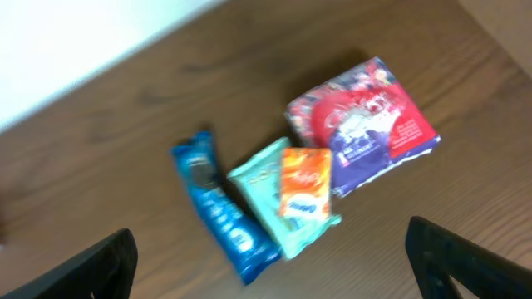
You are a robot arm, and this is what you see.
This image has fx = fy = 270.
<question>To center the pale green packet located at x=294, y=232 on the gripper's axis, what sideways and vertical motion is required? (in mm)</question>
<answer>right by 35 millimeters / down by 146 millimeters</answer>
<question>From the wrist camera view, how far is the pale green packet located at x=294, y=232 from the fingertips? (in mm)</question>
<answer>228 millimeters</answer>
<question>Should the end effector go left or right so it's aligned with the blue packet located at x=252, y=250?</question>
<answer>left</answer>
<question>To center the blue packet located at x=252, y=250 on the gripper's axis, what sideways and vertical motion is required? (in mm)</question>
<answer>left by 14 millimeters / down by 168 millimeters</answer>
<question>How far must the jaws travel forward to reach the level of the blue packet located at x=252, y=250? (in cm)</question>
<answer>16.5 centimeters</answer>
